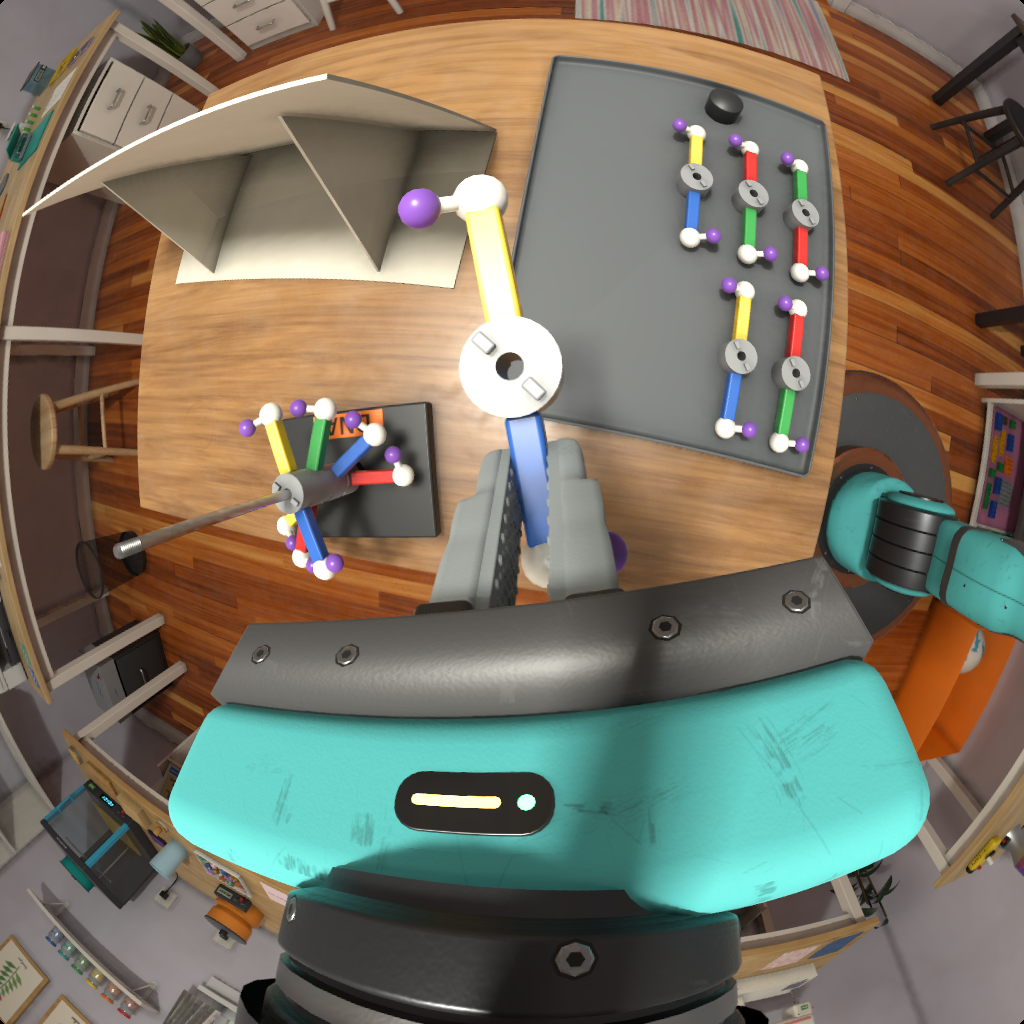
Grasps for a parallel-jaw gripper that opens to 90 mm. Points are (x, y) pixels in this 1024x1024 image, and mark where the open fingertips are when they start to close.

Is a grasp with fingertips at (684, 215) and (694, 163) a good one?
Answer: No

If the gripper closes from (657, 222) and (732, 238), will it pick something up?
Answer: No

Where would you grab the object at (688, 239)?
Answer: [[666, 183], [717, 191]]

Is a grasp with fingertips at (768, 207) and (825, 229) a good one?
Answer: Yes

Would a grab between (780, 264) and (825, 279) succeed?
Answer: No

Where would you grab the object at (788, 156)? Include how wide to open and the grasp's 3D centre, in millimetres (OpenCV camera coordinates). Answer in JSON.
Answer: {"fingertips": [[775, 215], [819, 226]], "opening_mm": 53, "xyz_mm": [287, -292, 300]}

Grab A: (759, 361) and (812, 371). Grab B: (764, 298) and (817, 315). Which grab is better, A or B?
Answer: A

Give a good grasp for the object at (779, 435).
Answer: [[758, 369], [811, 384]]

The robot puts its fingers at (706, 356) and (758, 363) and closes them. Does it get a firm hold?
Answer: Yes

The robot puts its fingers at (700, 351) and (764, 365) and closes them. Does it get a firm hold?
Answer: Yes

